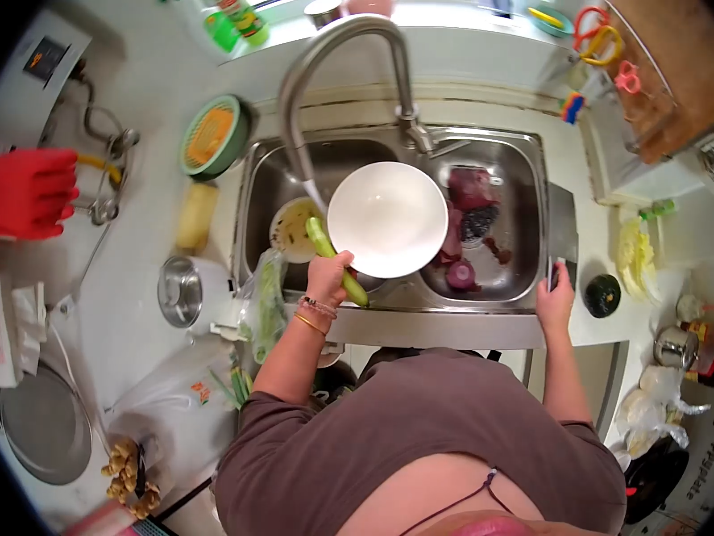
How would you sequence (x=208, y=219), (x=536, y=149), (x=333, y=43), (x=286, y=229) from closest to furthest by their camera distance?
(x=333, y=43)
(x=536, y=149)
(x=208, y=219)
(x=286, y=229)

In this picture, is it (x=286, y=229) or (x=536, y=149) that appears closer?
(x=536, y=149)

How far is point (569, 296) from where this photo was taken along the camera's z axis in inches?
14.77

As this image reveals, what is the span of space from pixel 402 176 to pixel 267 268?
377mm

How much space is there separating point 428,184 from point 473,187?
0.22 meters

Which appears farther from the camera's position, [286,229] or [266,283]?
[286,229]

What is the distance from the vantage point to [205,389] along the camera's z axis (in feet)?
1.97

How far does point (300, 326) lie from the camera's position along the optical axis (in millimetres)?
403

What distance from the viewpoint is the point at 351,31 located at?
0.687 feet

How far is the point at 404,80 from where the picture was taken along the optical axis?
0.36 meters

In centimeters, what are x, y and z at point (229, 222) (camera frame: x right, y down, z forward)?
(-33.7, -11.8, 66.4)

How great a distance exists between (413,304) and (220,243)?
0.50 meters

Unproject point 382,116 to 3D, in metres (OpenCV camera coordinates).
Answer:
(0.060, -0.389, 0.629)

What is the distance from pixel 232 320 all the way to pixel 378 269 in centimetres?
41.1

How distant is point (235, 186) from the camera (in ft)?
2.20

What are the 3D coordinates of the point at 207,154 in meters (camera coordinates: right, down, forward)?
(-0.403, -0.297, 0.609)

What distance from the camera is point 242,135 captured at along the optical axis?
57.0cm

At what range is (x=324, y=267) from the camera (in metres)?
0.44

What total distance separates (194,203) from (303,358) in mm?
510

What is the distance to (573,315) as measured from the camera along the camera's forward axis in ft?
1.56

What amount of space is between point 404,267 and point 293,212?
1.431ft

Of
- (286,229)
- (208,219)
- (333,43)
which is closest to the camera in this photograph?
(333,43)
